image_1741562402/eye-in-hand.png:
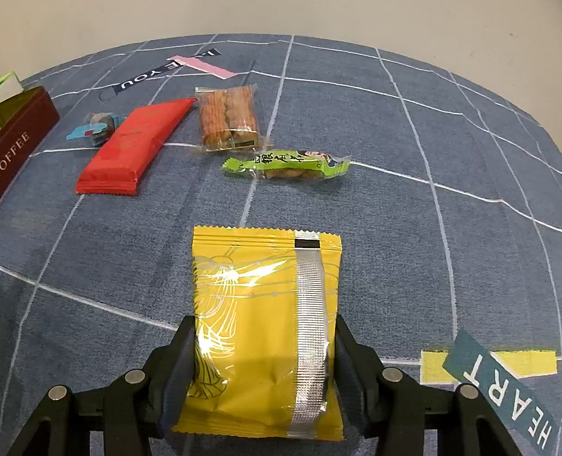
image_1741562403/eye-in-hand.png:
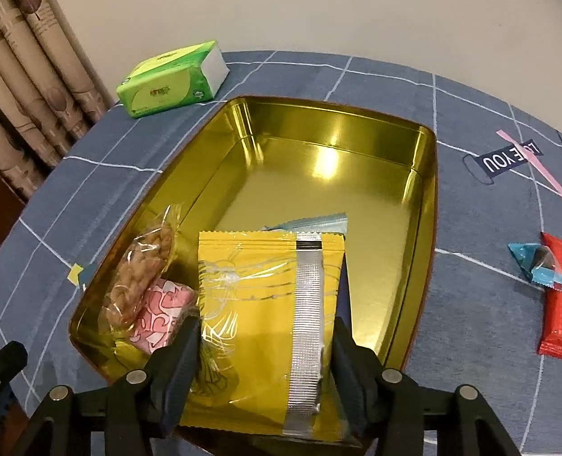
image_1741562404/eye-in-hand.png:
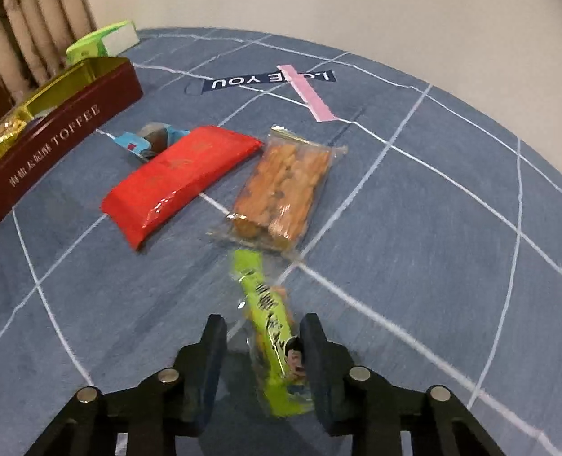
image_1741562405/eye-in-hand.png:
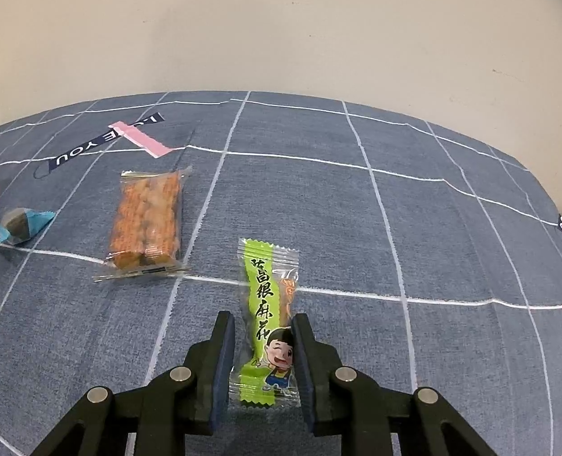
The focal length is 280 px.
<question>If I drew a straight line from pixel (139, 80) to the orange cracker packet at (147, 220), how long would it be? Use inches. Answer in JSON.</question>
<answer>{"result_in": 12.5}</answer>
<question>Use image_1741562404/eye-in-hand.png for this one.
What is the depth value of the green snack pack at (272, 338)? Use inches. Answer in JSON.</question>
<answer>{"result_in": 4.2}</answer>
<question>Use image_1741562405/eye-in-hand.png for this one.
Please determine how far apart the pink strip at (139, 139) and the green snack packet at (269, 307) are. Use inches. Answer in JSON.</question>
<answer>{"result_in": 8.7}</answer>
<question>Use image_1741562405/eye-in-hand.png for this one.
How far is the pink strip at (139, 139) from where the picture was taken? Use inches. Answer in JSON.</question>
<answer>{"result_in": 9.5}</answer>
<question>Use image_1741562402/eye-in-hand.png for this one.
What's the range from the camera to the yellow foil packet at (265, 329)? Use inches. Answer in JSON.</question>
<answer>{"result_in": 4.0}</answer>
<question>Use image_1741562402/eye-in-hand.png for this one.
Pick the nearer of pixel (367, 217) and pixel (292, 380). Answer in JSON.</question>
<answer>{"result": "pixel (292, 380)"}</answer>
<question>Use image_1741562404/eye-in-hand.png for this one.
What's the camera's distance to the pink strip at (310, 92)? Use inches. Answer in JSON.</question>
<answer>{"result_in": 9.5}</answer>
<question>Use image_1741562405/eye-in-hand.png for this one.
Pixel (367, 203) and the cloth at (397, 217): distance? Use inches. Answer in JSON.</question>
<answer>{"result_in": 1.0}</answer>
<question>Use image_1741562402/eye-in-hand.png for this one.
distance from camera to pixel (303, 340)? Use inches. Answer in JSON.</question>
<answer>{"result_in": 3.9}</answer>
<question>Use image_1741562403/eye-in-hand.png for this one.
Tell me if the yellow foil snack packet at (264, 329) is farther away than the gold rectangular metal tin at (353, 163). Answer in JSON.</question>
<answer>{"result": false}</answer>
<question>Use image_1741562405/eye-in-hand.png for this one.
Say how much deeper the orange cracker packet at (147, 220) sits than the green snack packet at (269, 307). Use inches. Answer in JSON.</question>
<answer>{"result_in": 1.1}</answer>
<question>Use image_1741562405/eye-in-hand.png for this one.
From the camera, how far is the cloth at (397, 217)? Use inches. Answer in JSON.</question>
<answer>{"result_in": 7.5}</answer>
